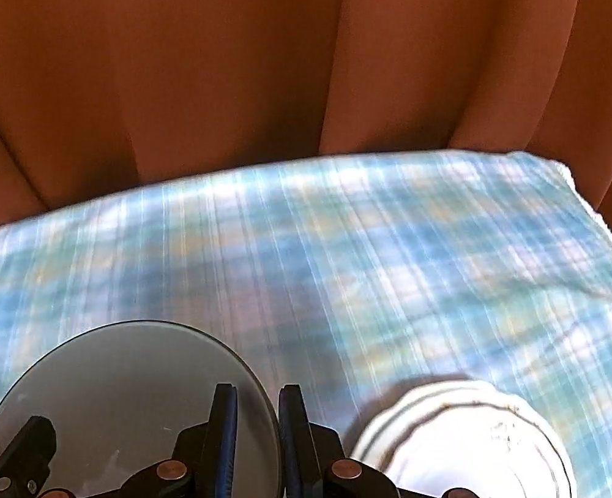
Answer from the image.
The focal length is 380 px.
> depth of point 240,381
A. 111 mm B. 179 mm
A
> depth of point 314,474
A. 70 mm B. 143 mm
A
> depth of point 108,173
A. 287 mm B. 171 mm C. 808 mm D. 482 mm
D
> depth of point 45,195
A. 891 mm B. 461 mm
B
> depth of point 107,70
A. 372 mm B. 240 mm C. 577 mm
A
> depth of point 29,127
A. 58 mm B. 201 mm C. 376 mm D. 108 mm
C
